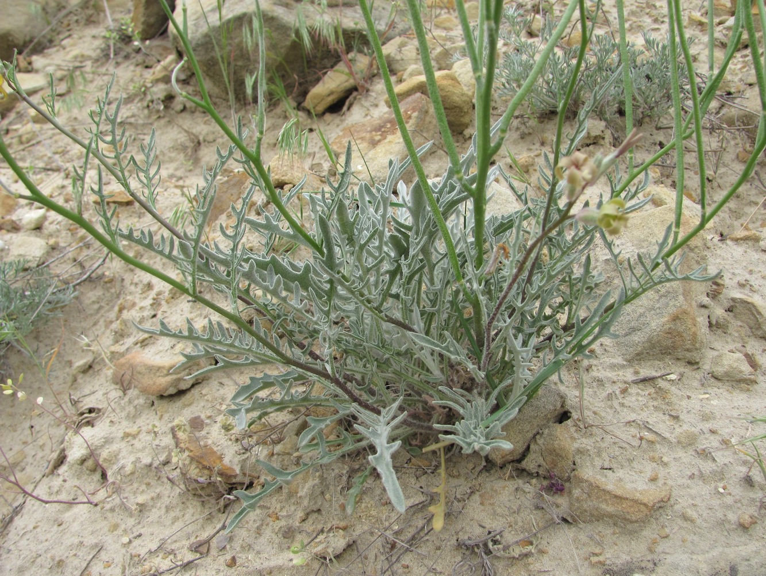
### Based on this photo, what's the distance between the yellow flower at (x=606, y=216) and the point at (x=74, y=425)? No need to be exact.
21 in

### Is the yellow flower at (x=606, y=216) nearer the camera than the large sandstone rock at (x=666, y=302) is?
yes

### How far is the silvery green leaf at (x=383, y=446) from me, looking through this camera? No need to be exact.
16 in

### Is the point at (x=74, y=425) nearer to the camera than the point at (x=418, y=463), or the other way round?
the point at (x=418, y=463)

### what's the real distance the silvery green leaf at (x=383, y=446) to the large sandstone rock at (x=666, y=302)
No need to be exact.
12 in

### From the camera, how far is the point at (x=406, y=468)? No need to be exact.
22 in

